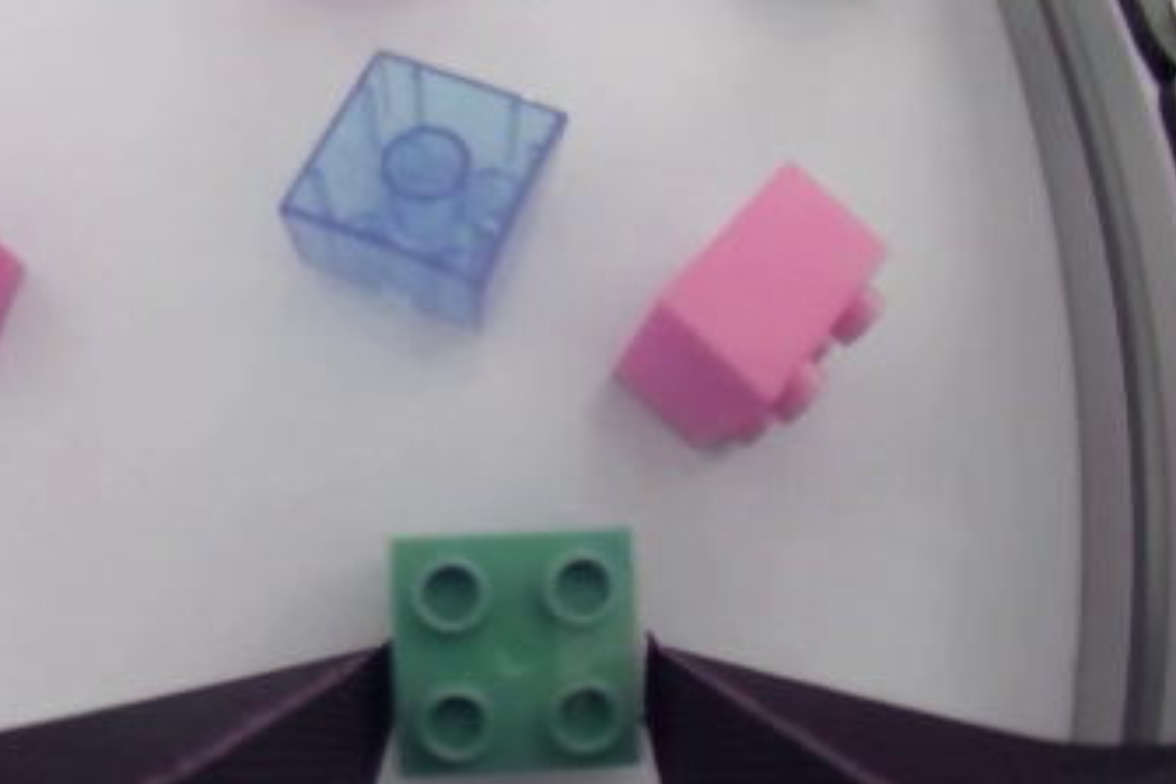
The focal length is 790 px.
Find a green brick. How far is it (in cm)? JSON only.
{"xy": [519, 621], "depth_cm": 10.1}
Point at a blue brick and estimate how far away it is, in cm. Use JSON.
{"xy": [421, 183], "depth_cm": 10.6}
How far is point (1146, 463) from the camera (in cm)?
11.1
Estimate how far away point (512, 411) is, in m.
0.123
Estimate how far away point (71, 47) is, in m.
0.131
